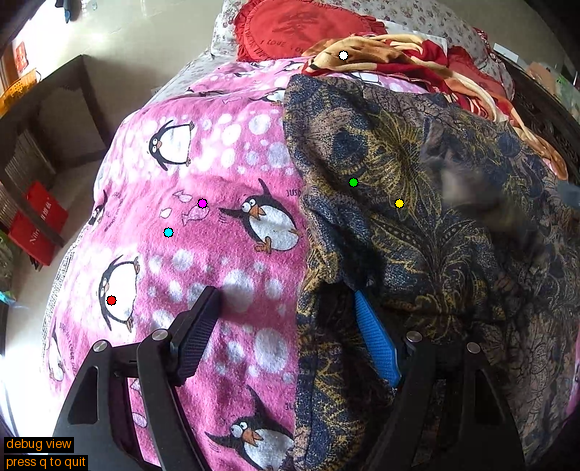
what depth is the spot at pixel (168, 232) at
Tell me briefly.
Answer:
Approximately 5.1 inches.
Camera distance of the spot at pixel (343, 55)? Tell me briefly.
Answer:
About 7.7 inches from the camera.
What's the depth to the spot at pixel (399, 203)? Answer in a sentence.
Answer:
The camera is 5.3 inches from the spot at pixel (399, 203).
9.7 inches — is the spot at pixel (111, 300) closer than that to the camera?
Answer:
yes
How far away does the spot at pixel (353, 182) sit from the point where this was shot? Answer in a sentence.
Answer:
It's about 5.4 inches away.
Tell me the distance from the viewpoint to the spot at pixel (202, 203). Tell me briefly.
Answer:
Estimated at 5.7 inches.
